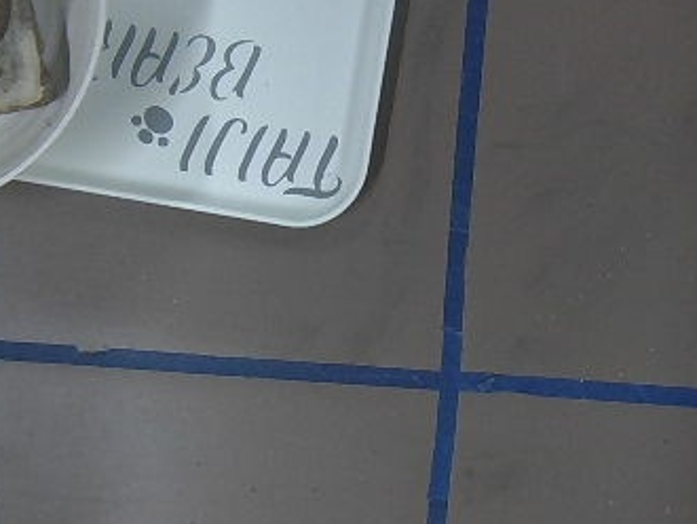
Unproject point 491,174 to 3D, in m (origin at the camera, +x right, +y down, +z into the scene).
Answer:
(0.071, -0.044, 0.493)

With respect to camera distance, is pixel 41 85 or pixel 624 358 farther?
pixel 624 358

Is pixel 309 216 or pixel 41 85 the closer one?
pixel 41 85

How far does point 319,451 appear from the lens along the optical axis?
50.1 cm

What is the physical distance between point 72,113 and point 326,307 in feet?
0.50

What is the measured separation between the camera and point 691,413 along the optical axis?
1.618 ft

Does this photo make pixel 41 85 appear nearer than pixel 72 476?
Yes

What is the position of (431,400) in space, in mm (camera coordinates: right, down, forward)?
(43, 71, 498)

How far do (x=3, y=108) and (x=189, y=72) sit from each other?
8.9 centimetres

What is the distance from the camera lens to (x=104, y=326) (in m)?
0.50

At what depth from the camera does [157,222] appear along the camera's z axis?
50.1 centimetres

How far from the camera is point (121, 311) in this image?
502 mm

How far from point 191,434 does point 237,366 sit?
43 millimetres

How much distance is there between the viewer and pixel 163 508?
0.50 metres

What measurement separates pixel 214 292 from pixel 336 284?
0.204 feet

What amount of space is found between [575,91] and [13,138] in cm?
27.7

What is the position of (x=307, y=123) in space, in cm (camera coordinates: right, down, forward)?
(-2.0, -6.8, 49.3)

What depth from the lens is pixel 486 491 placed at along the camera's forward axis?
0.50 m

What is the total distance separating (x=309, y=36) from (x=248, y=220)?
95 millimetres

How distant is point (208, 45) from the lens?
494mm

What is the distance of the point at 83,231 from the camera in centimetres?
50.2
